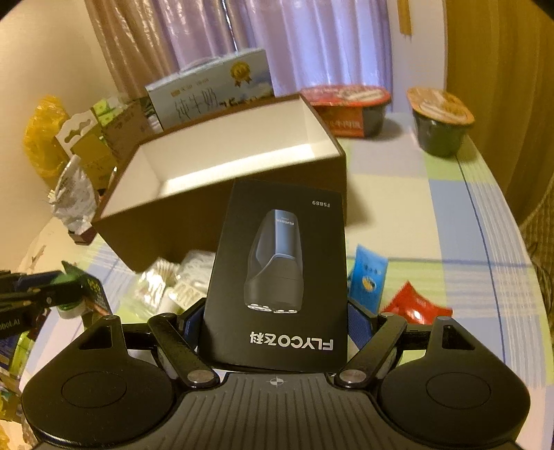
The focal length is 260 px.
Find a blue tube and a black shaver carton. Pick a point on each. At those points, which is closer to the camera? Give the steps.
Blue tube: pixel (366, 280), depth ≈ 27.7 cm
Black shaver carton: pixel (280, 277), depth ≈ 12.3 cm
Depths: 12.3 < 27.7
Closer to the camera: black shaver carton
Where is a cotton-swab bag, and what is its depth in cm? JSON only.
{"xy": [155, 277], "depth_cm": 32.8}
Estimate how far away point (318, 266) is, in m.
0.13
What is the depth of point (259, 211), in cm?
14.6
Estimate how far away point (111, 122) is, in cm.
96.4
